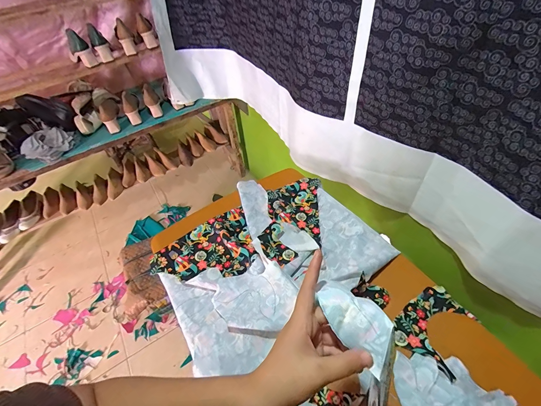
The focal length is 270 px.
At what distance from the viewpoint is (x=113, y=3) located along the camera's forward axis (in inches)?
44.62

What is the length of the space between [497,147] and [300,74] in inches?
19.59

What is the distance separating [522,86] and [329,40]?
0.38 meters

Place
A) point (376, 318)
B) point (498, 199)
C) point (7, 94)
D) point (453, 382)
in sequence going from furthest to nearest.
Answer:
point (7, 94) → point (498, 199) → point (453, 382) → point (376, 318)

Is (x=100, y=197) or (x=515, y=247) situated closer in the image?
(x=515, y=247)

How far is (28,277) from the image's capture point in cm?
140.5

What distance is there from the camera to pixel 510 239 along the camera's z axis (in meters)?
0.55

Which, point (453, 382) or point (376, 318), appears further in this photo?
point (453, 382)

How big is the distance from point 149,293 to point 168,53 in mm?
993

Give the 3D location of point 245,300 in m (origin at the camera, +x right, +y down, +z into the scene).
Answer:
(-0.052, 0.204, 0.555)

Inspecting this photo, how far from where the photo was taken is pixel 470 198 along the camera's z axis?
0.60 m

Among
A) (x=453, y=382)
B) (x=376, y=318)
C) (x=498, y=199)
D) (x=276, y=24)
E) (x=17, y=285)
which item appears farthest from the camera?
(x=17, y=285)

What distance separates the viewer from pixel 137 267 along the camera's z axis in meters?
1.14

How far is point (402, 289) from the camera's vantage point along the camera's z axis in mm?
573

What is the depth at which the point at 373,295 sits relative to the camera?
1.867ft

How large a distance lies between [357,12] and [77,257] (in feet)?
5.61

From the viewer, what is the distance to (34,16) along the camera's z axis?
0.94 meters

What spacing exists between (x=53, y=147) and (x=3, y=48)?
417mm

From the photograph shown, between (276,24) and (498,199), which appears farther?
(276,24)

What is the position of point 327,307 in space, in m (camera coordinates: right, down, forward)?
(0.056, 0.103, 0.261)

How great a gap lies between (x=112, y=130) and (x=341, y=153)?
104.4cm

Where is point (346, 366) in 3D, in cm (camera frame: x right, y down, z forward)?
(6.7, 14.5, 23.5)

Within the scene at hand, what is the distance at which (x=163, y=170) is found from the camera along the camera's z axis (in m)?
1.54
